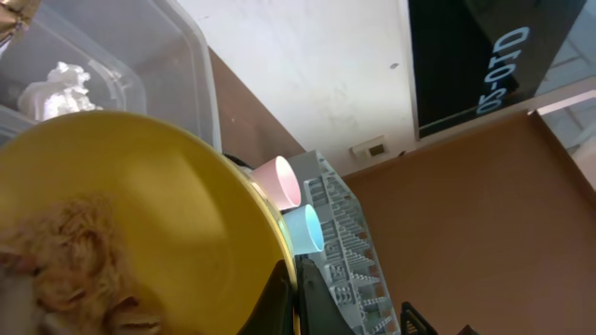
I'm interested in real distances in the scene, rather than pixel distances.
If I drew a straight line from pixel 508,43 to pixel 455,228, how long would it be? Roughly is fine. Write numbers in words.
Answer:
Six hundred twenty-two millimetres
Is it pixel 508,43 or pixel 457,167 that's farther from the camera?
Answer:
Pixel 457,167
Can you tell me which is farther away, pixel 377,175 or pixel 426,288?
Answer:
Pixel 377,175
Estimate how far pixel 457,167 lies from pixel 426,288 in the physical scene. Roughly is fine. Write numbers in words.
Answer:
Four hundred eighty-eight millimetres
